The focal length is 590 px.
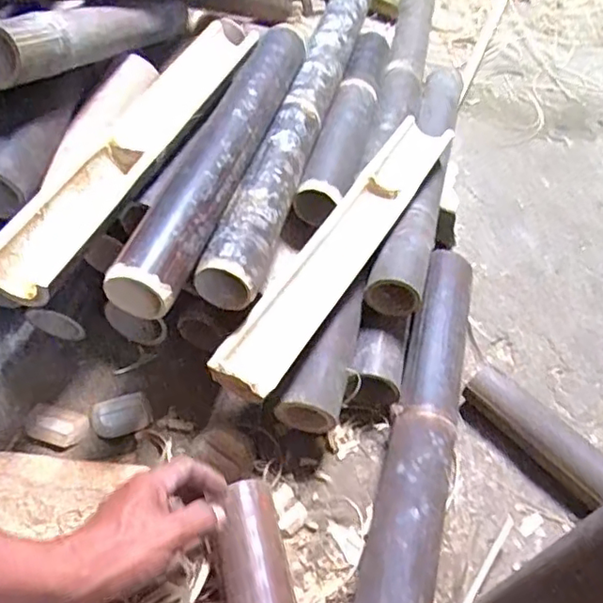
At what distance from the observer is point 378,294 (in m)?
0.66

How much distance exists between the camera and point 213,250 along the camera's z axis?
56.6cm

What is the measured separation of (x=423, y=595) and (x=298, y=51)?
65.5 cm

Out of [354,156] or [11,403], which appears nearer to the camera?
[11,403]

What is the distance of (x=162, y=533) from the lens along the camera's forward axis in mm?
410

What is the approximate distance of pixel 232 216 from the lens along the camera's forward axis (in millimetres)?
594

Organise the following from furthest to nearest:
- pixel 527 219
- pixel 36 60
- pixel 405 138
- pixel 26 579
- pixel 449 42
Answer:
pixel 449 42
pixel 527 219
pixel 405 138
pixel 36 60
pixel 26 579

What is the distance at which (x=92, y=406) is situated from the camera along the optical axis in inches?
25.27

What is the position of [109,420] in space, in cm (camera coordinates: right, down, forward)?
(-20.3, 12.6, 62.8)

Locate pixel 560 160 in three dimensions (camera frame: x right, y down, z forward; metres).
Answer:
(0.445, -0.243, 1.021)

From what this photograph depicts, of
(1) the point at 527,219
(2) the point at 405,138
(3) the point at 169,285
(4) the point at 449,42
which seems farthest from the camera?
(4) the point at 449,42

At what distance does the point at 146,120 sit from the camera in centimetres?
70.2

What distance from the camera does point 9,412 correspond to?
628 millimetres

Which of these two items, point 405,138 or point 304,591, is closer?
point 304,591

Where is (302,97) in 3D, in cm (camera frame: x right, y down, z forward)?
(0.2, -25.8, 74.9)

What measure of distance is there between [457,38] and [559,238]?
1.952 ft

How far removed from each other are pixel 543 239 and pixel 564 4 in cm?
83.0

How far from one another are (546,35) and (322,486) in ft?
3.79

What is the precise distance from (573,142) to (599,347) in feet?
1.52

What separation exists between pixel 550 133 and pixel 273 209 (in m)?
0.68

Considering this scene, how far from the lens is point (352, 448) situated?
644 mm

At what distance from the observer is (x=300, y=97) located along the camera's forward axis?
0.75 meters
